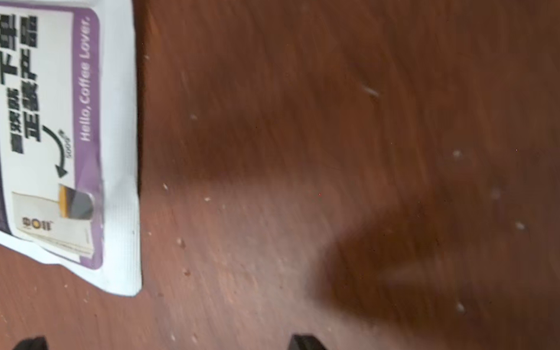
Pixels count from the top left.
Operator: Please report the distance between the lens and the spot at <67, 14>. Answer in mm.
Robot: Approx. 96 mm
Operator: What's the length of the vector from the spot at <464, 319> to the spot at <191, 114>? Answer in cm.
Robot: Approx. 7.7 cm
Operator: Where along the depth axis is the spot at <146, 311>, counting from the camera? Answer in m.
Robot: Approx. 0.133 m
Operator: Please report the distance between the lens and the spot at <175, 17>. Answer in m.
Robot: Approx. 0.096 m
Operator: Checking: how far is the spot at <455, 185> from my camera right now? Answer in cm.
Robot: Approx. 9.7 cm
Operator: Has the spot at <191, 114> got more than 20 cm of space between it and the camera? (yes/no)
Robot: No
